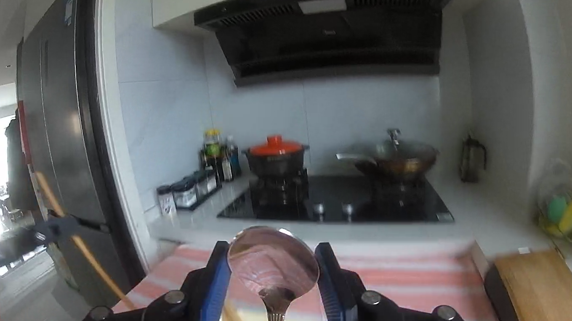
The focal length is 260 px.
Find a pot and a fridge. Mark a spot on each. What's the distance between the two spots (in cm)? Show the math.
Pot: pixel (277, 156), depth ≈ 86.3 cm
Fridge: pixel (60, 128), depth ≈ 80.1 cm
Difference across the image ≈ 91.5 cm
Depth difference = 86.3 - 80.1 = 6.2 cm
Distance = √(difference across the image² + depth difference²) = √(91.5² + 6.2²) = 91.7 cm
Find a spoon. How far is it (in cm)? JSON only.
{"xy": [270, 261], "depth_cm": 11.4}
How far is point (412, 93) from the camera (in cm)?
94.2
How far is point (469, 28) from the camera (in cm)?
70.3
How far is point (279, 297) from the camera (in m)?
0.106
